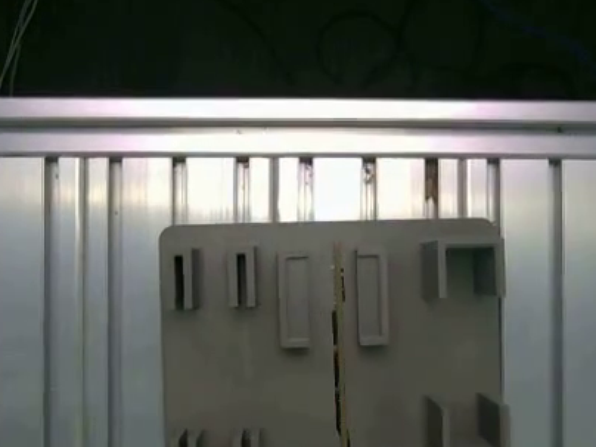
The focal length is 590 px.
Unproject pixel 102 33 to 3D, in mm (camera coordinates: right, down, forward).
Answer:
(-405, -393, 1238)

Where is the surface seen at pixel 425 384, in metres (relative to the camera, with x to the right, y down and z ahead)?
(0.078, 0.099, 0.351)

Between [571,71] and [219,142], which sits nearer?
[219,142]

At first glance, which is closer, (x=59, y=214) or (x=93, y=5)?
(x=59, y=214)

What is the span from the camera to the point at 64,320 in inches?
14.29

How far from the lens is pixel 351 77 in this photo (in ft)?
4.03

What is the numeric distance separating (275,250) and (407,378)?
0.371 ft

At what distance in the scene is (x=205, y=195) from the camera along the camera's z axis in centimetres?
36.9

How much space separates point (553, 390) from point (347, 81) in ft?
3.13

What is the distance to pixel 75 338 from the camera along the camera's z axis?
0.36 metres

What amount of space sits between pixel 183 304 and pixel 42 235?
103 mm

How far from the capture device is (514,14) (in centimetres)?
123.9

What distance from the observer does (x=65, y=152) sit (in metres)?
0.37

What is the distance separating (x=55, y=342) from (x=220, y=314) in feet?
0.35

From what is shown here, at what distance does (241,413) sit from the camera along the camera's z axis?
1.145 feet

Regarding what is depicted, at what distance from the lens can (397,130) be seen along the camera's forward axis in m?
0.37

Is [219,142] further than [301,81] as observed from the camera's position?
No
